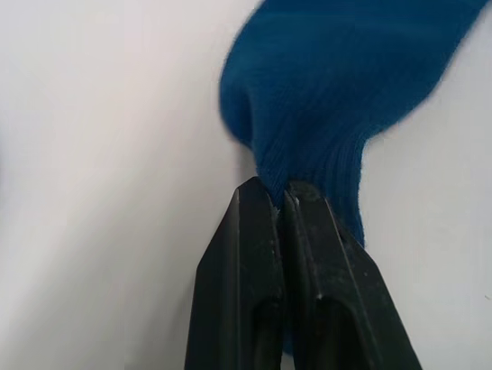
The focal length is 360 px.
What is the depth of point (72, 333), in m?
0.091
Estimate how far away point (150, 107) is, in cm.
12.7
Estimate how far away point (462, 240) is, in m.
0.102
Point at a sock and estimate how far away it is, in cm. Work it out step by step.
Location: (354, 35)
Endpoints: (252, 15), (418, 103)
Apparent size = √((418 − 252)² + (103 − 15)²) = 188 px
Physical size ≈ 7.2 cm
Depth = focal length × physical size / apparent size = 360 × 7.2 / 188 = 13.8 cm
